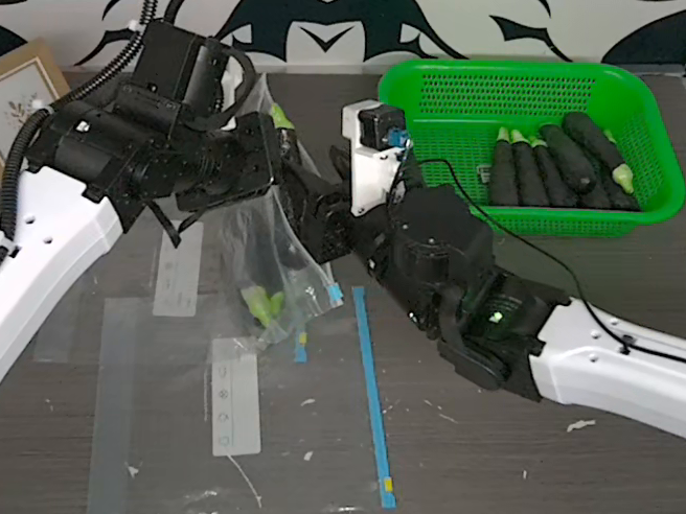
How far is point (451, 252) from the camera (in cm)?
56.3
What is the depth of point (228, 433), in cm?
88.2
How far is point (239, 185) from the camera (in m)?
0.669
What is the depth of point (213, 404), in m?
0.896
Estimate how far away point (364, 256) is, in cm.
66.3
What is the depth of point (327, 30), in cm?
121.6
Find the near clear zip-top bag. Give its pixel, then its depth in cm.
(201, 409), 89.7 cm
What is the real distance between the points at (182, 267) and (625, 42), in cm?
76.8
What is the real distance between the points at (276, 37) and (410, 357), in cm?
54.2
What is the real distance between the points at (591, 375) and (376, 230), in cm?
20.0
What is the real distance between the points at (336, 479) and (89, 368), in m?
0.315
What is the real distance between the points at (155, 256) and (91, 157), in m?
0.530
